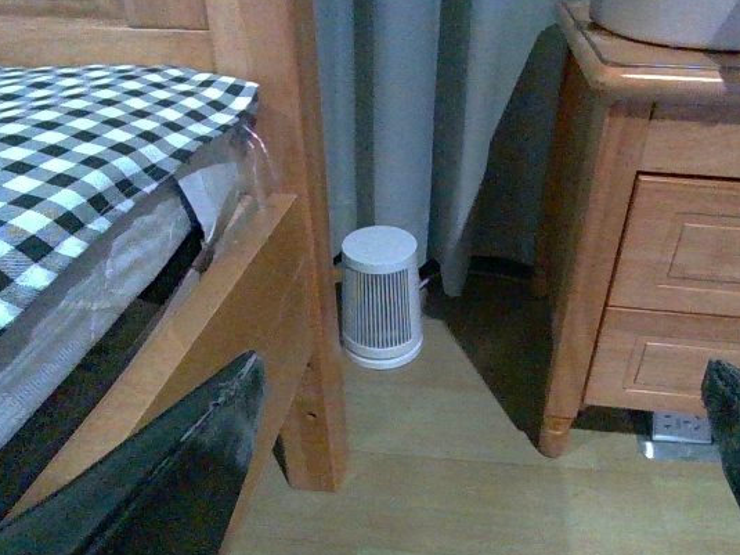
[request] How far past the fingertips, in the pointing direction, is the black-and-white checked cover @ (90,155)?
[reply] 17.5cm
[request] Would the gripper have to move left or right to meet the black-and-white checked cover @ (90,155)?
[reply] left
